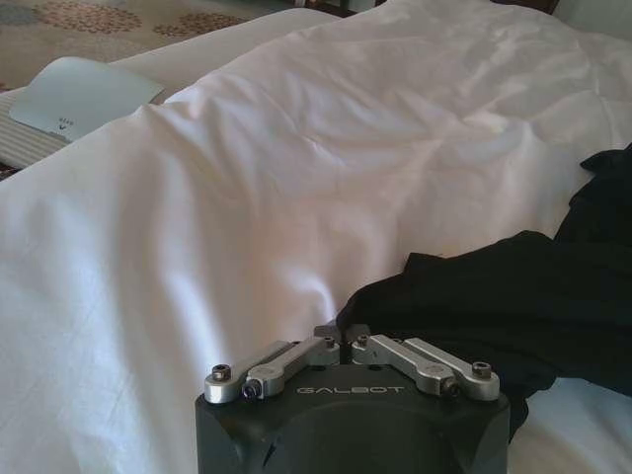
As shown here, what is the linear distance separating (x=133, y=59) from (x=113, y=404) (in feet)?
2.860

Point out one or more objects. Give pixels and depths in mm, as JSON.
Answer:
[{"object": "black fabric", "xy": [495, 295], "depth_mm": 248}]

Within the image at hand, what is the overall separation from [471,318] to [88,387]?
0.211 metres

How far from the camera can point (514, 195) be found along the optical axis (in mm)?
344

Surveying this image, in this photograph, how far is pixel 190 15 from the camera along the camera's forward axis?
2.584 meters

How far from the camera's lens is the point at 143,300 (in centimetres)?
19.7

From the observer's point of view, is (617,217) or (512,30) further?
(512,30)

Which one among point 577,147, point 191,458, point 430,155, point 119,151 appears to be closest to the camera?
point 191,458

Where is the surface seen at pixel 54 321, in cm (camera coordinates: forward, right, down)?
(17.9, -12.2, 3.7)

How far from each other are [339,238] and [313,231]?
20mm

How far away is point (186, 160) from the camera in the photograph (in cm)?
26.9

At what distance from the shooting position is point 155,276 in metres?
0.207

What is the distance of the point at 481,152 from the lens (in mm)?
398

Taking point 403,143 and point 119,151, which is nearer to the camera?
point 119,151

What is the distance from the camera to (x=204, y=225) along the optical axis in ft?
0.797

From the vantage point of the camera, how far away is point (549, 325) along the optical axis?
24.2 centimetres

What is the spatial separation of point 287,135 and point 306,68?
0.363 ft

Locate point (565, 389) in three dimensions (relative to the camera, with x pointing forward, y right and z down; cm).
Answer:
(22.4, 14.4, 8.6)
